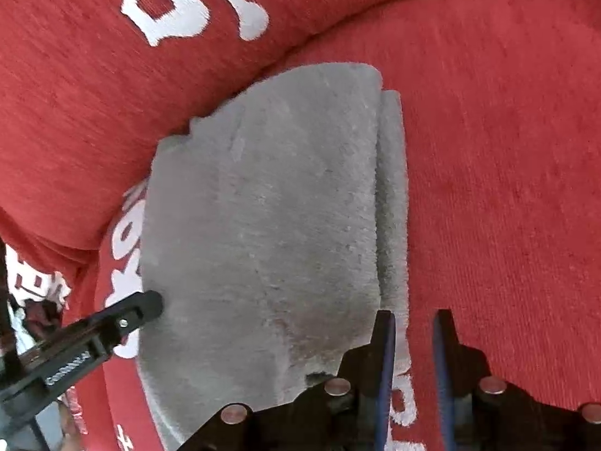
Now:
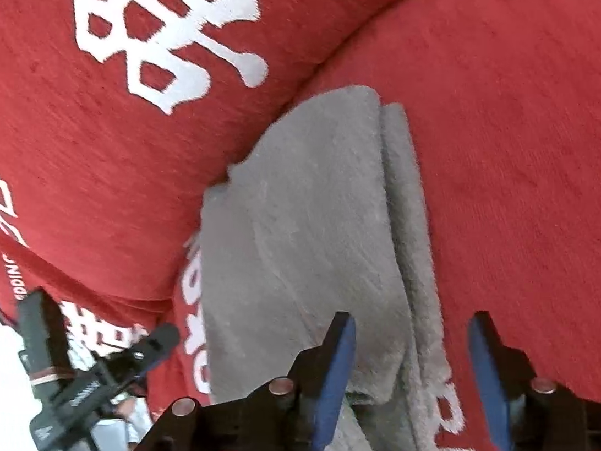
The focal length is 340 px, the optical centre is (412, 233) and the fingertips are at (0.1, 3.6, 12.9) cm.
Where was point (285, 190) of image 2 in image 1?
[264, 153]
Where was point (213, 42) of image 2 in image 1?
out of view
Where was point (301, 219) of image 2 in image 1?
[277, 186]
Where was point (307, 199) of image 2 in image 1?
[288, 165]
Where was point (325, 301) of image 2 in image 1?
[293, 275]
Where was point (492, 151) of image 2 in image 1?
[483, 157]
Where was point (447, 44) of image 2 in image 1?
[455, 48]
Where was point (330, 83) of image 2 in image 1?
[322, 57]
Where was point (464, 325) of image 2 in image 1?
[428, 319]
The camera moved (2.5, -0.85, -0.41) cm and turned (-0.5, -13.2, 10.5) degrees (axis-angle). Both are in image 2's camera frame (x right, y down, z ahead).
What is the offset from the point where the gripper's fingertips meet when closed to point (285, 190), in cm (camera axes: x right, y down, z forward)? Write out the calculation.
Same point in image 1: (264, 153)
Lens distortion: too large to triangulate
Depth ≈ 18.3 cm
Right of the camera ≈ -7.2 cm
Down from the camera ≈ -2.5 cm
From the fingertips = (right, down, depth) - fingertips = (-7.2, -2.5, 18.3) - (0.1, 3.6, 12.9) = (-7.3, -6.1, 5.4) cm
Would the fingertips close on that exact spot? no
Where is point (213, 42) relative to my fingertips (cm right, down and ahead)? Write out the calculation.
Same point in image 1: out of view, so can't triangulate
Depth ≈ 16.2 cm
Right of the camera ≈ -12.6 cm
Down from the camera ≈ -12.1 cm
From the fingertips = (right, down, depth) - fingertips = (-12.6, -12.1, 16.2) - (0.1, 3.6, 12.9) = (-12.7, -15.7, 3.3) cm
Would the fingertips close on that exact spot? no
